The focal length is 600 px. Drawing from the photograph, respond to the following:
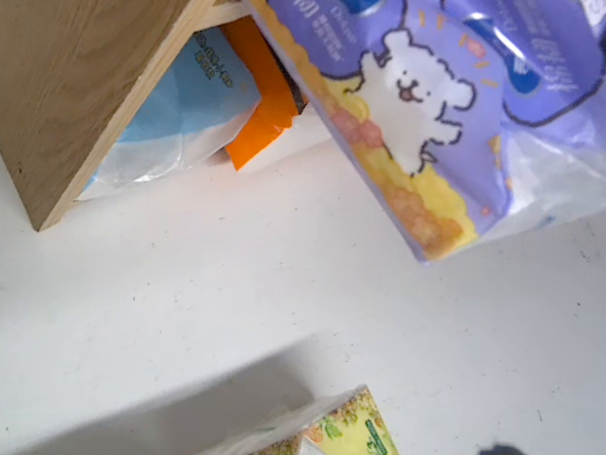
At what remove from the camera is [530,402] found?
1.512 ft

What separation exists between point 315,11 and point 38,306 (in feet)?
0.640

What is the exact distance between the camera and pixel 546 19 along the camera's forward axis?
17.6cm

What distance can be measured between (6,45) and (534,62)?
0.206 m

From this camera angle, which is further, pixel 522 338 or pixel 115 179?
pixel 522 338

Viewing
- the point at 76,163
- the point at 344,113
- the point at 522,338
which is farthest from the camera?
the point at 522,338

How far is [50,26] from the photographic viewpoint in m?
0.208

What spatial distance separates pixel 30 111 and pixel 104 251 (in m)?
0.086

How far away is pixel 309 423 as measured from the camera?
294 millimetres

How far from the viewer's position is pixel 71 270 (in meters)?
0.293

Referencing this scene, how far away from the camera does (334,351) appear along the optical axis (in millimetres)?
376

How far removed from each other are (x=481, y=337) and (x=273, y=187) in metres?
0.179

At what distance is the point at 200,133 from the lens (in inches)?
11.30

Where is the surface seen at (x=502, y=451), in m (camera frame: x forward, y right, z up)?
(0.102, 0.028, -0.030)

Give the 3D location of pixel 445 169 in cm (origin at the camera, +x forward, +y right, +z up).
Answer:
(17.2, 3.7, 1.6)

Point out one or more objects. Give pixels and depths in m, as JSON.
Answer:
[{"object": "orange pack", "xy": [271, 112], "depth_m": 0.304}, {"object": "light blue pack", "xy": [187, 93], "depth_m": 0.286}]

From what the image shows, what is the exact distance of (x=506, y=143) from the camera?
16.9 cm

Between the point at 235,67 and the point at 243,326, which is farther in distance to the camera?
the point at 243,326
